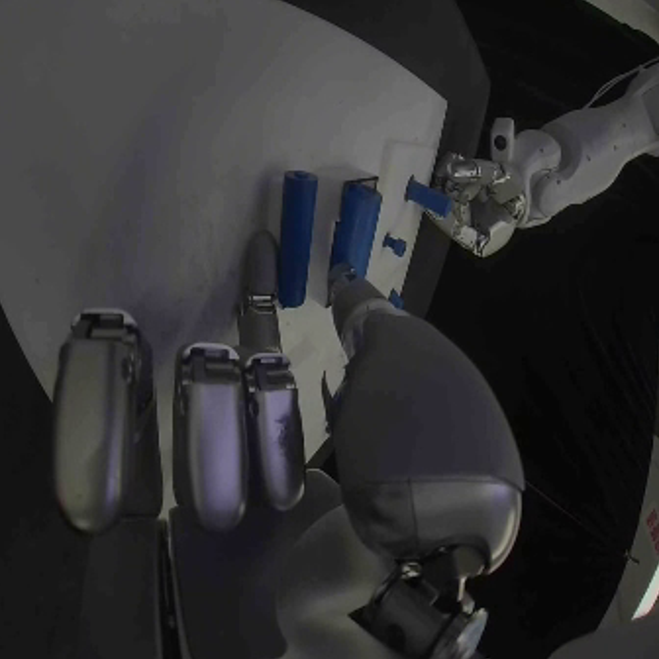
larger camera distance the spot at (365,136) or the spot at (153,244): spot at (365,136)
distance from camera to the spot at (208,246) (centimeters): 10.1
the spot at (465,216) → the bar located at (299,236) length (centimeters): 26.3
